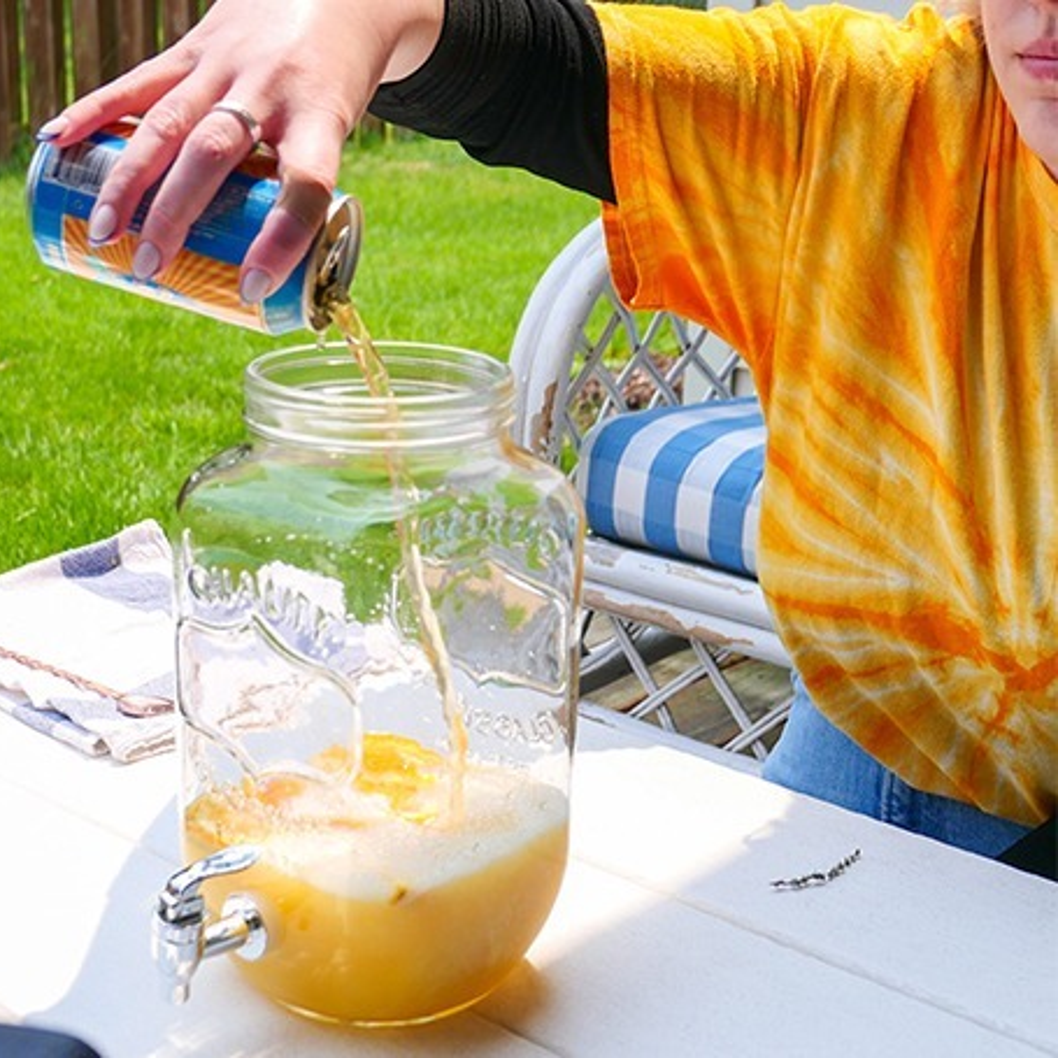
At what distance from the camera does the white metal chair at column 622, row 580 appear?
A. 12 ft
B. 2 ft
C. 6 ft
D. 3 ft
Answer:
C
How much distance lies between the blue and orange beer can at column 203, row 242 and the white metal chair at column 622, row 580, point to point?
A. 3 ft
B. 1 ft
Answer:
A
How far away from the viewer does the orange liquid in jar at column 389, row 877 sit in feet? Round it.
Answer:
3 ft.
Where along the depth axis is pixel column 989, row 610, counting from the camera?
A. 6 ft
B. 4 ft
Answer:
B
Quick one: depth of the blue and orange beer can at column 203, row 242 in feet? Round it.
Answer:
3 ft.
Find the distance between the blue and white striped cushion at column 680, row 480 and the orange liquid in jar at column 389, row 877. Measure in feet. Round it.
Answer:
3 ft.
Along the viewing direction, how far away is the folded cloth napkin at column 75, row 640?
A. 1 ft
B. 4 ft
C. 3 ft
Answer:
B
